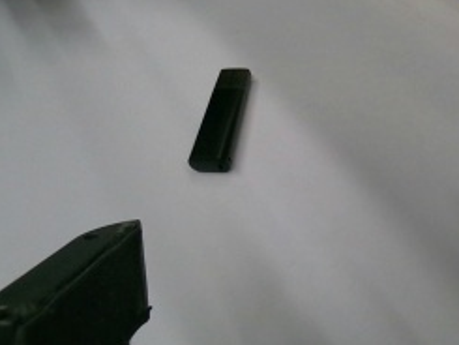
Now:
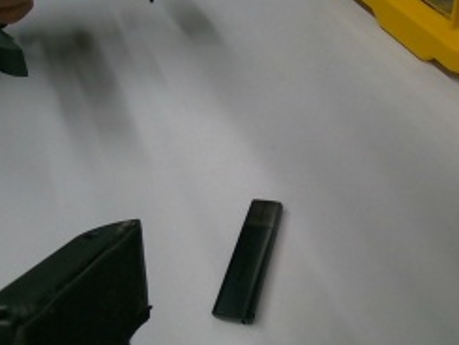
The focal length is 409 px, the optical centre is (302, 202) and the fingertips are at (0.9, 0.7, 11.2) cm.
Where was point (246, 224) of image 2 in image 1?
[216, 89]
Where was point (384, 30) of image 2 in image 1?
out of view
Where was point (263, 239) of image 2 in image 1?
[233, 99]
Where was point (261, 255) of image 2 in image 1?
[233, 111]
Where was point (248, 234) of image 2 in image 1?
[219, 96]
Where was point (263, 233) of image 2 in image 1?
[233, 94]
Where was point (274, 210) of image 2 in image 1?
[243, 76]
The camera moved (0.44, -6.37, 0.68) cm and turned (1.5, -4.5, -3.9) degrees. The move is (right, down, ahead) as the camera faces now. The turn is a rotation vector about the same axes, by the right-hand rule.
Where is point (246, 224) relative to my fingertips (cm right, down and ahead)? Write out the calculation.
Match in image 1: (216, 89)
Lens distortion: small
Corrected for the turn = (216, 89) rotated by (-1.5, 4.5, 3.9) degrees = (257, 97)
Disparity in y = 97 − 224 = -127 px
Pixels from centre = 97 − 202 = -105 px
Depth = (focal length × move down − pixels from centre × move ahead) ÷ disparity = (409 × (-6.37) − (-105) × 0.68) ÷ (-127) = (-2605.33 − (-71.4)) ÷ (-127) = -2533.93 ÷ (-127) = 20.0 cm
Right of the camera = (x − centre x) × depth ÷ focal length = (246 − 302) × 20.0 ÷ 409 = -2.7 cm
Down from the camera = (y − centre y) × depth ÷ focal length = (224 − 202) × 20.0 ÷ 409 = 1.1 cm
Offset = (right, down, depth) − fingertips = (-2.7, 1.1, 20.0) − (0.9, 0.7, 11.2) = (-3.6, 0.4, 8.8) cm
Is that point where the fingertips would close? no
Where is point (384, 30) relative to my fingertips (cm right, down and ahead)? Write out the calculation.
Match in image 1: out of view, so can't triangulate
Estimated depth ≈ 28.5 cm
Right of the camera = (x − centre x) × depth ÷ focal length = (384 − 302) × 28.5 ÷ 409 = 5.7 cm
Down from the camera = (y − centre y) × depth ÷ focal length = (30 − 202) × 28.5 ÷ 409 = -12.0 cm
Offset = (right, down, depth) − fingertips = (5.7, -12.0, 28.5) − (0.9, 0.7, 11.2) = (4.8, -12.7, 17.3) cm
Is that point where the fingertips would close? no
